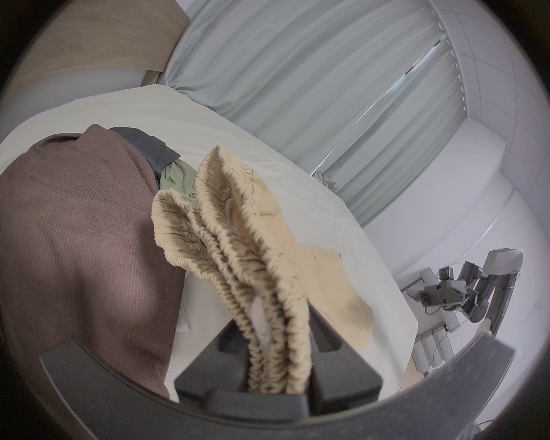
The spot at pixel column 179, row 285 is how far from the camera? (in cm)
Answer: 12.7 cm.
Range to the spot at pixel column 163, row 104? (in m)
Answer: Its depth is about 0.417 m.
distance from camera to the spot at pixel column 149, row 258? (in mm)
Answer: Looks like 112 mm.
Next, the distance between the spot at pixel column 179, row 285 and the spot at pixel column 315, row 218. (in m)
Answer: Looks like 0.525 m.
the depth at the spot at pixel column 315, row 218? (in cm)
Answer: 57.9 cm from the camera.
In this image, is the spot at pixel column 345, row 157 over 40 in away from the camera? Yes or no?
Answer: yes
